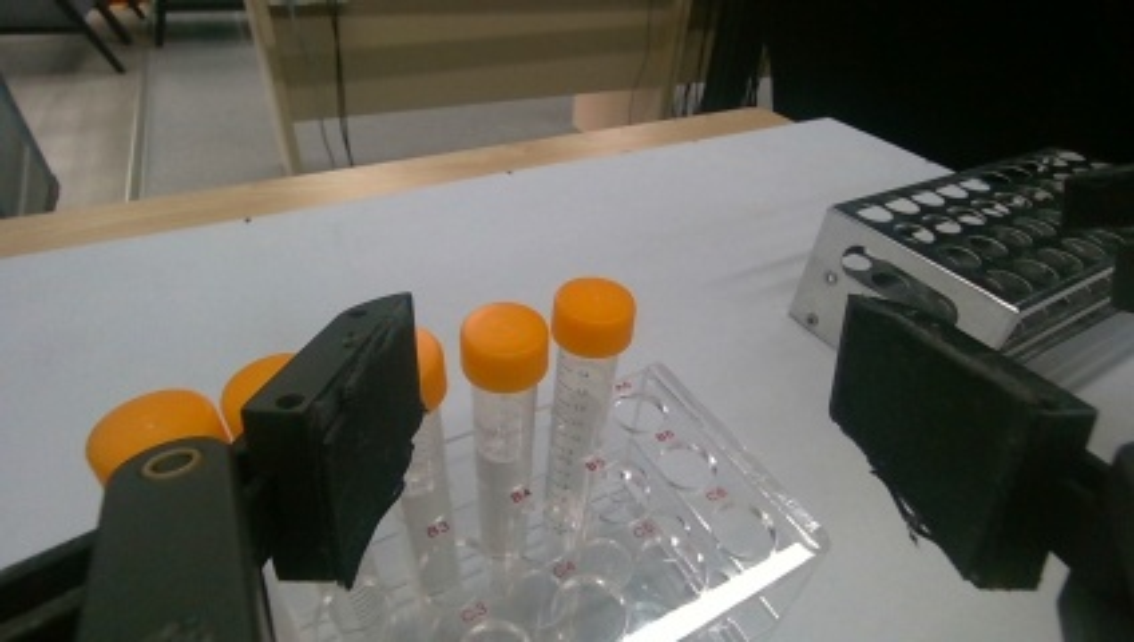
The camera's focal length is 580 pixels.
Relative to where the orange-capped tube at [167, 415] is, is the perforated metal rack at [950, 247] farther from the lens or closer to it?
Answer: farther
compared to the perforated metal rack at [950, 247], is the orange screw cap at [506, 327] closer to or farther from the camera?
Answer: closer
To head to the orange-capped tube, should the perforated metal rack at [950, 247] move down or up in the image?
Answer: down
